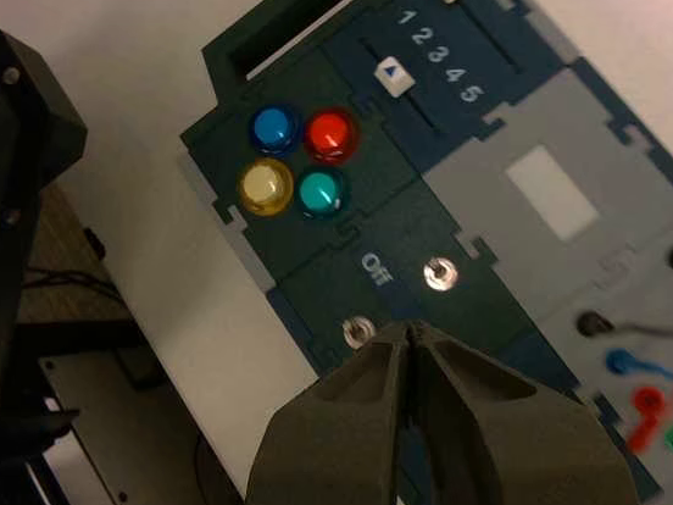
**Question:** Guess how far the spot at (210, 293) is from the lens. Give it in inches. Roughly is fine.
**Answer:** around 16 in

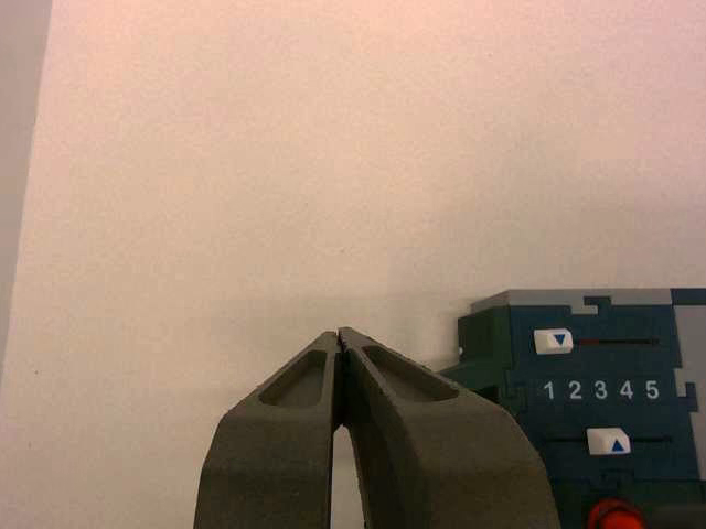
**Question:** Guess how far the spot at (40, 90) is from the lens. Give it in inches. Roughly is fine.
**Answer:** around 16 in

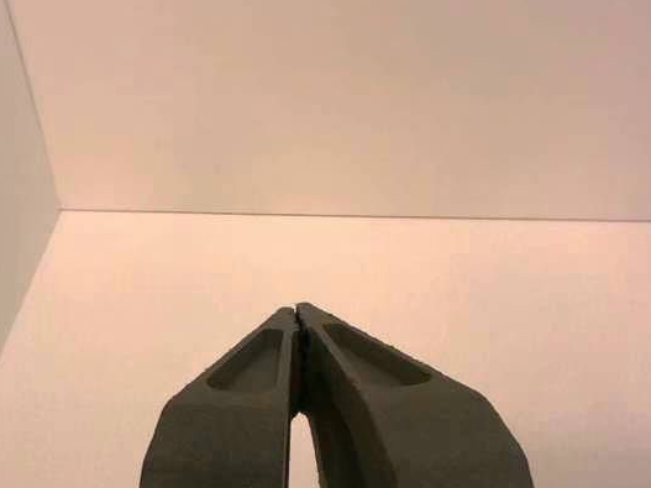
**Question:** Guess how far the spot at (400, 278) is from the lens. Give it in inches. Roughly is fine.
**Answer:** around 25 in

